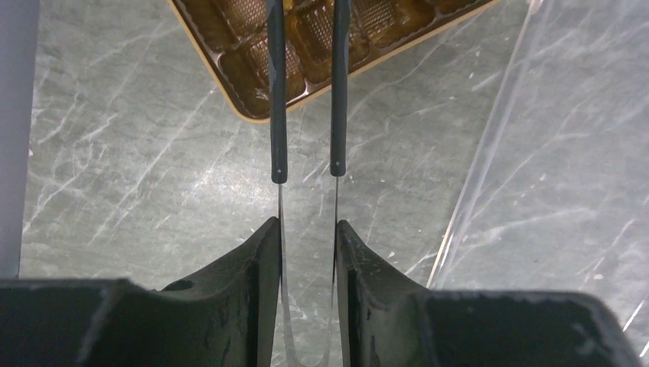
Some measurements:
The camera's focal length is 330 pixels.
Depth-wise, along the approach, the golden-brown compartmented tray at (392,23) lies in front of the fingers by 14.5 cm.
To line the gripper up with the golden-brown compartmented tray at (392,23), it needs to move 5.2 cm to the right.
